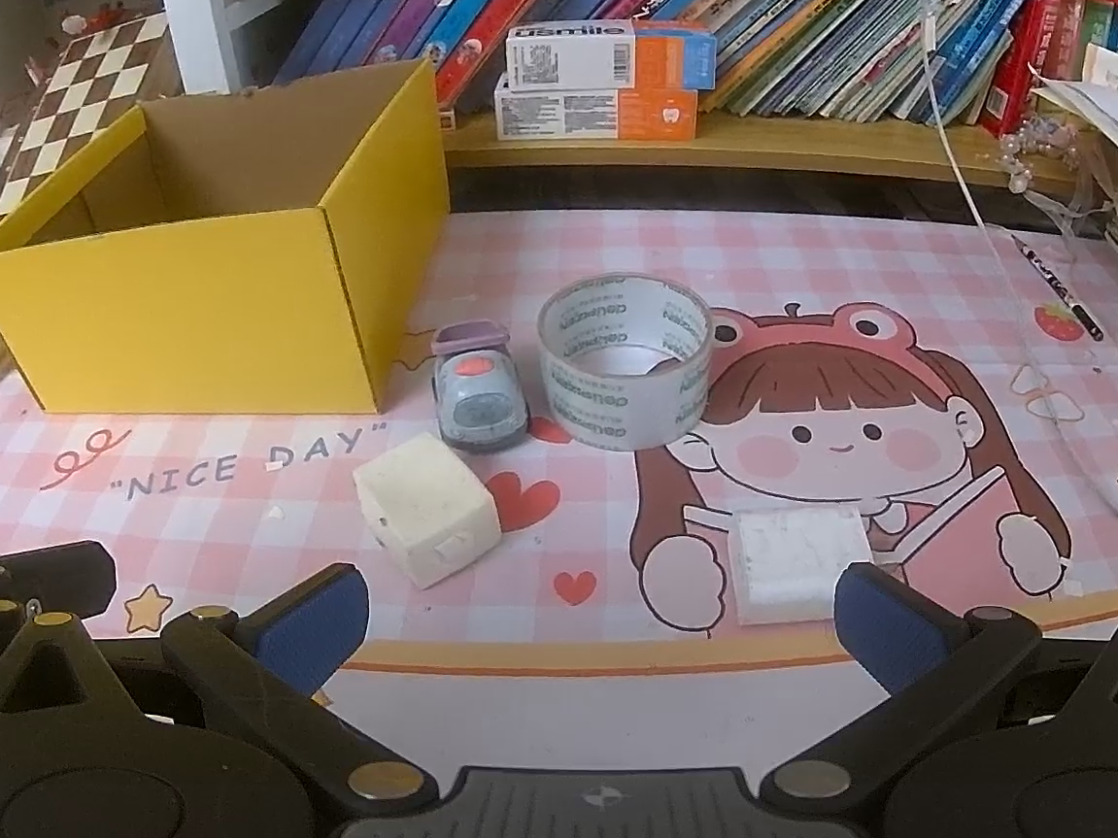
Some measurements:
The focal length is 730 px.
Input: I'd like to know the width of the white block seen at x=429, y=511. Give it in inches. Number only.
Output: 1.8
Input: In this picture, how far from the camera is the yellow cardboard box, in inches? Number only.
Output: 11.2
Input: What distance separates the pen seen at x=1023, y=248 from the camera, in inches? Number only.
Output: 18.6
